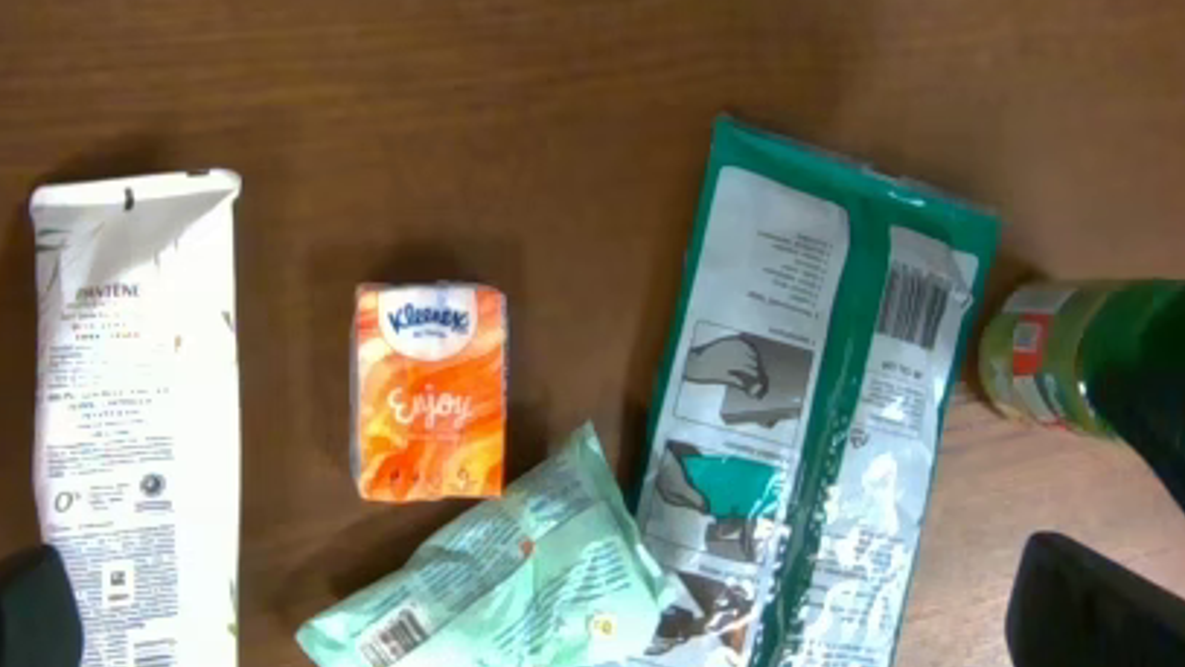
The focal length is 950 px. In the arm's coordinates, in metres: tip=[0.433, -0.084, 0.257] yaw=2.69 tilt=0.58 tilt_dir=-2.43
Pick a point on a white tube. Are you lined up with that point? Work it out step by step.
White tube: pixel (135, 237)
Going straight down, the gripper lands at: (375, 400)
Gap right in the image ≈ -0.080 m
Gap up in the image ≈ 0.055 m
Image right, in the arm's axes = (cos(yaw), sin(yaw)) = (cos(2.69), sin(2.69)) = (-0.900, 0.436)
Image up, in the arm's axes = (-sin(yaw), cos(yaw)) = (-0.436, -0.900)
Move = gap right · image right + gap up · image up = -0.080 · (-0.900, 0.436) + 0.055 · (-0.436, -0.900) = (0.048, -0.084) m
Target = tip + move = (0.433, -0.084) + (0.048, -0.084) = (0.481, -0.168) m
Distance to move = √(0.048² + (-0.084)²) = 0.097 m
Lined up (within 0.02 m)? 0.097 ≥ 0.02, so no
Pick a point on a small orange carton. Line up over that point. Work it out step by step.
Small orange carton: pixel (426, 327)
Going straight down, the gripper lands at: (375, 400)
Gap right in the image ≈ 0.017 m
Gap up in the image ≈ 0.026 m
Image right, in the arm's axes = (cos(yaw), sin(yaw)) = (cos(2.69), sin(2.69)) = (-0.900, 0.436)
Image up, in the arm's axes = (-sin(yaw), cos(yaw)) = (-0.436, -0.900)
Move = gap right · image right + gap up · image up = 0.017 · (-0.900, 0.436) + 0.026 · (-0.436, -0.900) = (-0.027, -0.016) m
Target = tip + move = (0.433, -0.084) + (-0.027, -0.016) = (0.406, -0.100) m
Distance to move = √((-0.027)² + (-0.016)²) = 0.031 m
Lined up before the move (within 0.02 m)? 0.031 ≥ 0.02, so no
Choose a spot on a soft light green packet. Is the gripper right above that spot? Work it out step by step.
Soft light green packet: pixel (525, 601)
Going straight down, the gripper lands at: (375, 400)
Gap right in the image ≈ 0.052 m
Gap up in the image ≈ -0.069 m
Image right, in the arm's axes = (cos(yaw), sin(yaw)) = (cos(2.69), sin(2.69)) = (-0.900, 0.436)
Image up, in the arm's axes = (-sin(yaw), cos(yaw)) = (-0.436, -0.900)
Move = gap right · image right + gap up · image up = 0.052 · (-0.900, 0.436) + (-0.069) · (-0.436, -0.900) = (-0.017, 0.085) m
Target = tip + move = (0.433, -0.084) + (-0.017, 0.085) = (0.416, 0.001) m
Distance to move = √((-0.017)² + 0.085²) = 0.087 m
Lined up (within 0.02 m)? 0.087 ≥ 0.02, so no
